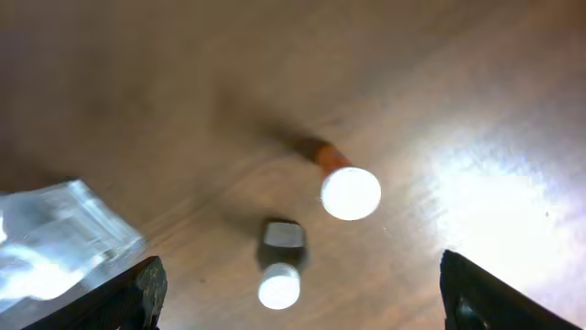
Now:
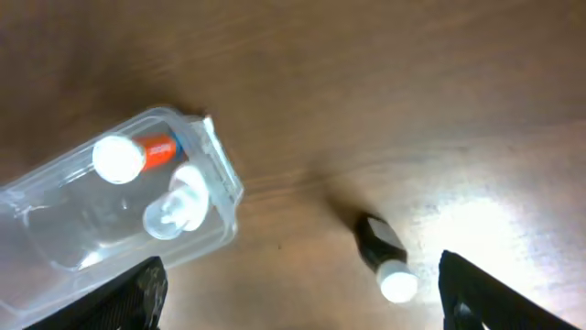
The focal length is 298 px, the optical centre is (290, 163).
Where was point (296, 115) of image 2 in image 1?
[162, 148]
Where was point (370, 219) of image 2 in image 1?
[271, 224]
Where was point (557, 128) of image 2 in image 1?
[416, 70]
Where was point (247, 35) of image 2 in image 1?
[85, 89]
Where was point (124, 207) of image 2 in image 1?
hidden
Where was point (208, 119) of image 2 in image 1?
[77, 182]
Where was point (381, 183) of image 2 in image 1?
[270, 184]
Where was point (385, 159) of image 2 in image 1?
[263, 160]
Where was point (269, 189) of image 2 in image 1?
[168, 227]
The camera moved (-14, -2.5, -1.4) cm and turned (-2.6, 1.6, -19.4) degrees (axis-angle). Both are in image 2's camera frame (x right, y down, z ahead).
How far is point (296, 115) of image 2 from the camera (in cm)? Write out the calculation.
Same point in image 1: (162, 148)
Lens distortion: small
Without the rotation = (162, 148) rotated by (2.6, -1.6, 19.4) degrees = (166, 90)
Shift in x = 166 - 296 = -130 px
Pixels from centre = 166 - 290 = -124 px
Depth = (focal length · move right - pixels from centre · move ahead) / shift = (298 · (-14) - (-124) · (-1.4)) / (-130) = (-4172 - 173.6) / (-130) = -4345.6 / (-130) = 33.4 cm
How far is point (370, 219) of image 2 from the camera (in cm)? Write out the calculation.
Same point in image 1: (271, 224)
Lens distortion: small
Without the rotation = (271, 224) rotated by (2.6, -1.6, 19.4) degrees = (246, 199)
Shift in x = 246 - 370 = -124 px
Pixels from centre = 246 - 290 = -44 px
Depth = (focal length · move right - pixels from centre · move ahead) / shift = (298 · (-14) - (-44) · (-1.4)) / (-124) = (-4172 - 61.6) / (-124) = -4233.6 / (-124) = 34.1 cm
